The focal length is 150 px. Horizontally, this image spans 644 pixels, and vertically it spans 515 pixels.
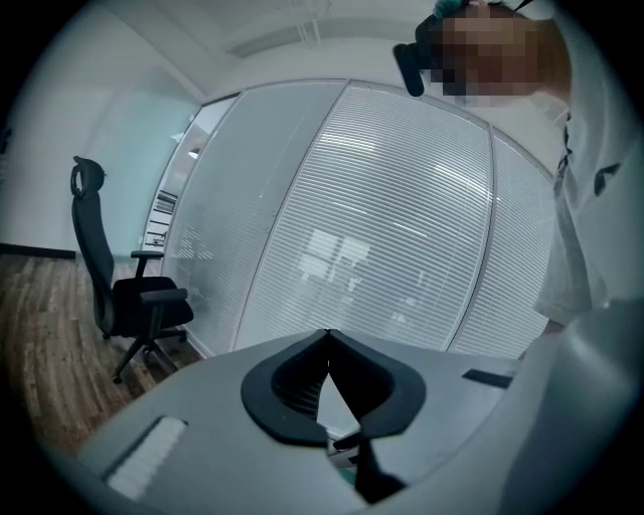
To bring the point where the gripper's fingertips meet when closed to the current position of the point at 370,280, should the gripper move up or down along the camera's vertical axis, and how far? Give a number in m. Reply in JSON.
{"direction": "down", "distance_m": 0.059}

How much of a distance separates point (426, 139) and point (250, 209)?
1143mm

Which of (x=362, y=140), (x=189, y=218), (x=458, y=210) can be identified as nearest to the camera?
(x=458, y=210)

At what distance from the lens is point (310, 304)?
73.8 centimetres

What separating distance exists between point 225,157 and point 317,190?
88.4 centimetres

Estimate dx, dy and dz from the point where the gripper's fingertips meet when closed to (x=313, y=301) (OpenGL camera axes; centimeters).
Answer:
(-5.7, -17.2, -62.6)

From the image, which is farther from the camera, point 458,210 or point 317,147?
point 317,147

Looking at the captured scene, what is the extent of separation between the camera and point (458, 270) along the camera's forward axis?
23.42 inches

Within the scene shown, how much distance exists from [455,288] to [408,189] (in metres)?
0.542

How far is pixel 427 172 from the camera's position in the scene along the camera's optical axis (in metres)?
0.652

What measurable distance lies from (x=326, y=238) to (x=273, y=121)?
1.022 m

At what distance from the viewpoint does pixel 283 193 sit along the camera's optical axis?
81.5 cm

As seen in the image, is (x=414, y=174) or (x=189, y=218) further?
(x=189, y=218)

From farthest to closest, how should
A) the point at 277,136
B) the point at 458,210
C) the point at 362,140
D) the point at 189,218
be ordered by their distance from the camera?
the point at 189,218
the point at 277,136
the point at 362,140
the point at 458,210

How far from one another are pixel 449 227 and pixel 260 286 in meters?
1.040

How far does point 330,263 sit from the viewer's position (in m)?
0.731

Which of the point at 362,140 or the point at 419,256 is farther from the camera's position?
the point at 362,140

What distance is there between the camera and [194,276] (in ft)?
3.115

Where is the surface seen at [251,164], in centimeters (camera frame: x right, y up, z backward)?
(-49.5, 63.0, -89.1)

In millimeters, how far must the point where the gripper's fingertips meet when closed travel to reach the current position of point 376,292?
624

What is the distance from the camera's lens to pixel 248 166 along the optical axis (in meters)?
0.896

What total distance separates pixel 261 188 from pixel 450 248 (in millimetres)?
1096

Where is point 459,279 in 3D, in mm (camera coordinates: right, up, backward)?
(662, -112, -591)

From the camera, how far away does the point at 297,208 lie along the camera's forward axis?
2.589 feet

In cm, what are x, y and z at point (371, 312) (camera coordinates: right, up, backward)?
(22.8, -26.5, -67.2)

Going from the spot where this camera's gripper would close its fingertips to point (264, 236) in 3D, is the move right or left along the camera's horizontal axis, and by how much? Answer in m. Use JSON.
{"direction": "left", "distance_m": 0.342}

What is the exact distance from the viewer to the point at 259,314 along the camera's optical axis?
2.617 ft
